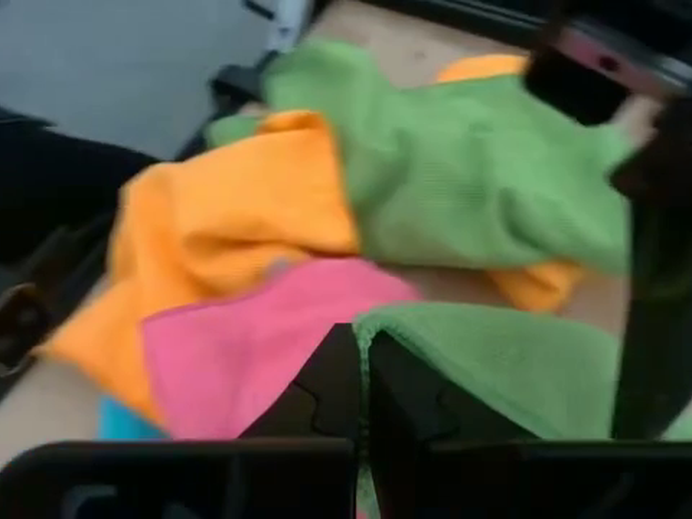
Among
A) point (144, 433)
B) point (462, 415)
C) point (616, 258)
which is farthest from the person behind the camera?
point (616, 258)

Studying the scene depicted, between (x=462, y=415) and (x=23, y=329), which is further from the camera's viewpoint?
(x=23, y=329)

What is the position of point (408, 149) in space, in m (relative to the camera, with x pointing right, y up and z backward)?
(0.038, 0.067, -0.289)

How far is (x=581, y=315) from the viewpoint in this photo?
29.8 centimetres

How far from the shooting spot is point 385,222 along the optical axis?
0.29 metres

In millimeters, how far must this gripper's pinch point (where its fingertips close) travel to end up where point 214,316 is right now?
145

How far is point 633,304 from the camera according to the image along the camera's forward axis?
125 mm

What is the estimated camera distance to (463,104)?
0.32 meters

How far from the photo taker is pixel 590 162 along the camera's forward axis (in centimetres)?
29.5

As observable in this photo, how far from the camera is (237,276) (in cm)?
26.0

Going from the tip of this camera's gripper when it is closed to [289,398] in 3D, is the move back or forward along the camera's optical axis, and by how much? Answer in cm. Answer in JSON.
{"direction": "back", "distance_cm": 4.0}

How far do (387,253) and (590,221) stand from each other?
114 millimetres

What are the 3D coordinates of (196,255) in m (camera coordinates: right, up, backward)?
(-0.085, 0.002, -0.262)

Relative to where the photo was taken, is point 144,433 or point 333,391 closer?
point 333,391

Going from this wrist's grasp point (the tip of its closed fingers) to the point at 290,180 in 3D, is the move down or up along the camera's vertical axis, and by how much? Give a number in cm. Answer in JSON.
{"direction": "up", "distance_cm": 6.7}

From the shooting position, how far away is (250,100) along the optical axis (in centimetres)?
38.2

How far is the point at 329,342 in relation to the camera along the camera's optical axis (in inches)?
3.70

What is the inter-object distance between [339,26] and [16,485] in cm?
47.7

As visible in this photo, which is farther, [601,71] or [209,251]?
[209,251]

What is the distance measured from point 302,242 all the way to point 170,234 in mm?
76

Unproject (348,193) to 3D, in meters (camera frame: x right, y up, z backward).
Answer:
(0.001, 0.040, -0.287)

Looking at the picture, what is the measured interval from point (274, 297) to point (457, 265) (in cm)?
11.1

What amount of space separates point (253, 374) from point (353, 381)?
141mm

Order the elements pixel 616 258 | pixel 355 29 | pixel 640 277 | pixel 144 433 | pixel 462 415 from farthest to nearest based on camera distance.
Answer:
pixel 355 29
pixel 616 258
pixel 144 433
pixel 640 277
pixel 462 415

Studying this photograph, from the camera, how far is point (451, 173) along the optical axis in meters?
0.28

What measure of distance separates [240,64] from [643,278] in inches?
15.32

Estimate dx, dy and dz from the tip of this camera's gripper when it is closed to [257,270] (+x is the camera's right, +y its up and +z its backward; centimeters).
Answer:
(-5.4, 1.3, -15.2)
